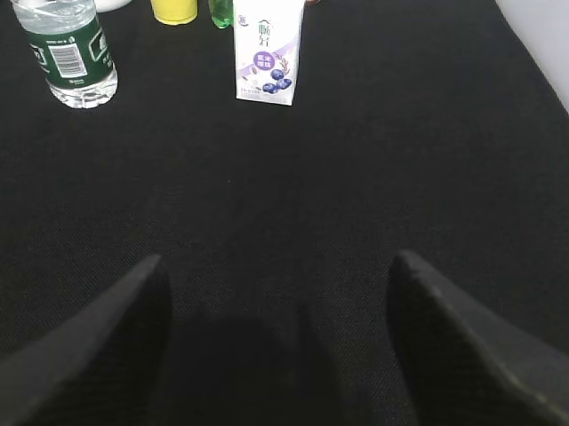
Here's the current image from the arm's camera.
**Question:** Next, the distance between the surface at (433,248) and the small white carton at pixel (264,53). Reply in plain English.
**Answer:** They're about 7.8in apart.

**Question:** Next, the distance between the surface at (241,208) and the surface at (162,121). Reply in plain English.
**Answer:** They're about 4.4in apart.

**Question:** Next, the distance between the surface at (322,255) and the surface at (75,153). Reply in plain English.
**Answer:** They're about 8.1in apart.

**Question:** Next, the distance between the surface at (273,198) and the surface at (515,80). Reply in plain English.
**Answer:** They're about 11.3in apart.

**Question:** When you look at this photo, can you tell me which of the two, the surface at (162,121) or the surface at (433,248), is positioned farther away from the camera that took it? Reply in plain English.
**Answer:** The surface at (162,121), it's more distant.

